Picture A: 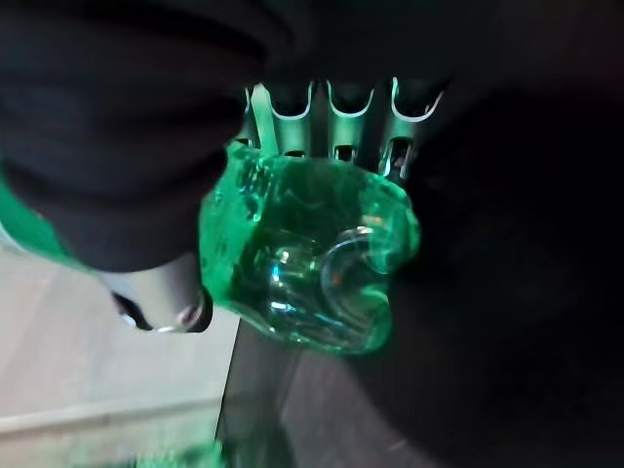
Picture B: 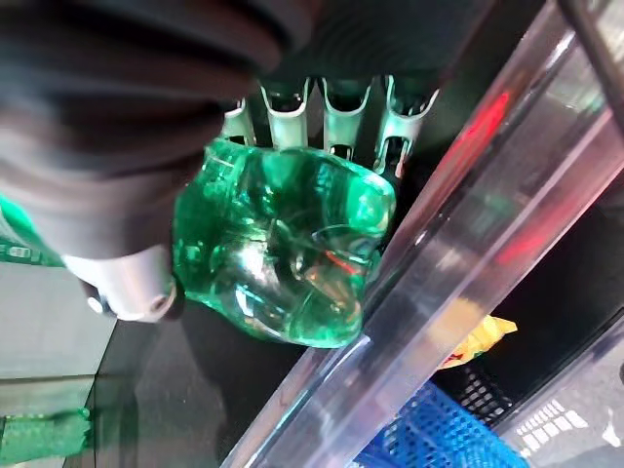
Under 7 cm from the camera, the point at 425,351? No
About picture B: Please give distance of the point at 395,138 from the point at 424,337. 8.5 cm
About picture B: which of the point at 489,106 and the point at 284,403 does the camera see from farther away The point at 284,403
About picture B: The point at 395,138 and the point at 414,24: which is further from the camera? The point at 395,138
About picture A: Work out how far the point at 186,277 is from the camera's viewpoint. 8.6 cm
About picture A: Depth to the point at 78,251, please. 6.8 cm
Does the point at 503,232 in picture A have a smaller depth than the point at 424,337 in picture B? Yes
